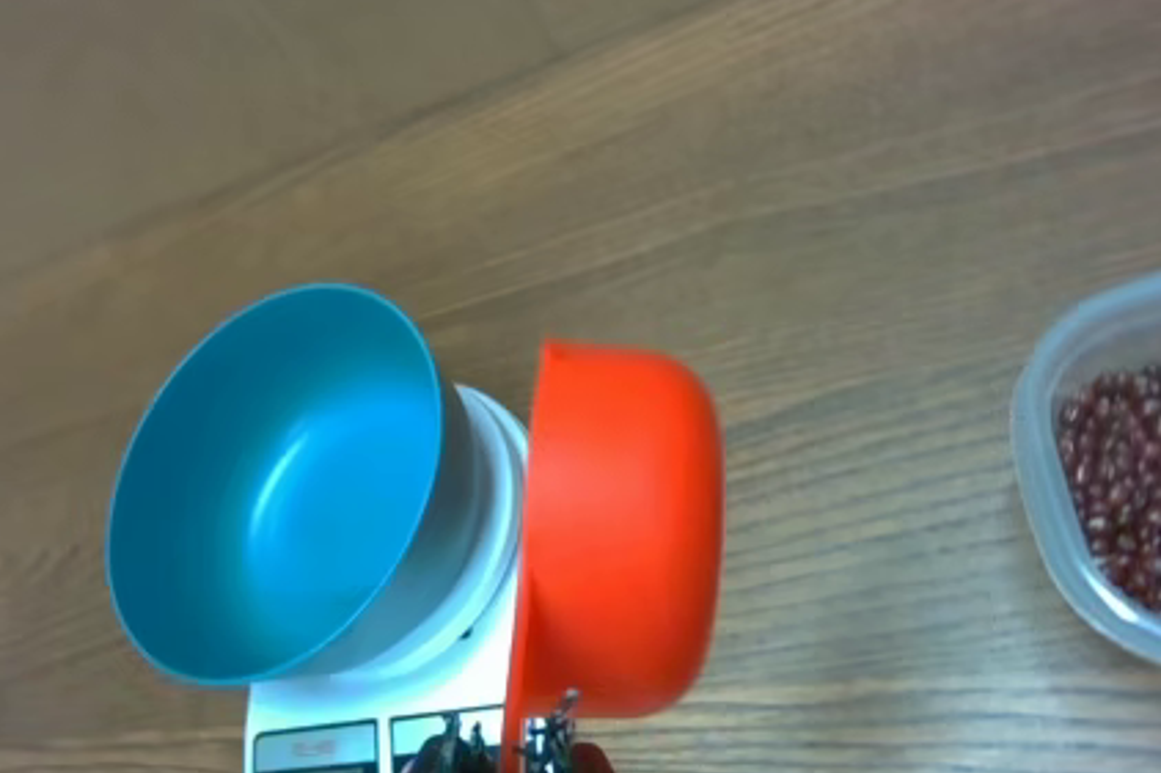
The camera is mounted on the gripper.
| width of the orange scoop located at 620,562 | 2.5 centimetres |
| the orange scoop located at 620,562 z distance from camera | 10.6 centimetres |
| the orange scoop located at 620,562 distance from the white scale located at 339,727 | 31.3 centimetres |
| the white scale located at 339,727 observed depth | 38.5 centimetres |
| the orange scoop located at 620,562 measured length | 4.8 centimetres |
